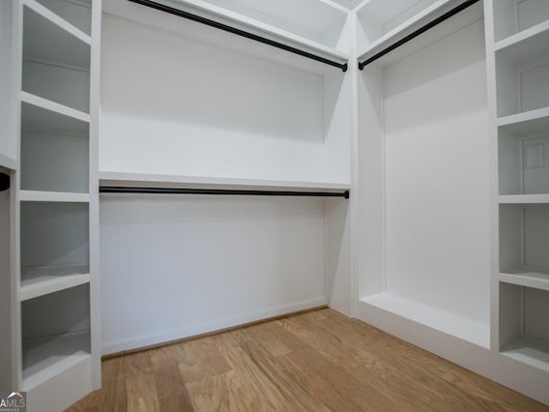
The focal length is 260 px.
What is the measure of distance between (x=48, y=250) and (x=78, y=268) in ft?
0.56

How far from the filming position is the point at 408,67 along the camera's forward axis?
1.71 metres

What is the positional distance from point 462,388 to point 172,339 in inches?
54.2

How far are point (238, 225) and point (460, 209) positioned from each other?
129cm

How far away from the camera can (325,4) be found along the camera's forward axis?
1.66 m

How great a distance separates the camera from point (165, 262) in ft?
4.77

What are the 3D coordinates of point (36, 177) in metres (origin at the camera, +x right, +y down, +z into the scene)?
(-1.08, -0.13, 1.19)

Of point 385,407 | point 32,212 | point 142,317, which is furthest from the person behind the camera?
point 142,317

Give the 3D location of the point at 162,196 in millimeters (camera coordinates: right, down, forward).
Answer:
(-614, -51, 1442)

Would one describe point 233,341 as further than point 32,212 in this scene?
Yes

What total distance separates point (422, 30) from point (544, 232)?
1134mm

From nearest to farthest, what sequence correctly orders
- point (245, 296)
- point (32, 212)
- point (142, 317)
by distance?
1. point (32, 212)
2. point (142, 317)
3. point (245, 296)

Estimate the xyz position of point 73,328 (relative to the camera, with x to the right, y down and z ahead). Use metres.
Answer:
(-0.95, 0.58, 1.24)

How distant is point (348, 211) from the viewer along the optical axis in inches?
69.4

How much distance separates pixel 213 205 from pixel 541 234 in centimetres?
161

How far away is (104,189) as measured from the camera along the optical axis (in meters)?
1.14

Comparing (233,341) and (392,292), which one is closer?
(233,341)

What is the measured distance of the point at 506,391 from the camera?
104cm

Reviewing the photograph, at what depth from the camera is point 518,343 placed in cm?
115

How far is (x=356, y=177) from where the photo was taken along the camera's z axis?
5.67ft

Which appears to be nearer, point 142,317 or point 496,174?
point 496,174

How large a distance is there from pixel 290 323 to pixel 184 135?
1323 mm

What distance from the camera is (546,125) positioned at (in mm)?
1045
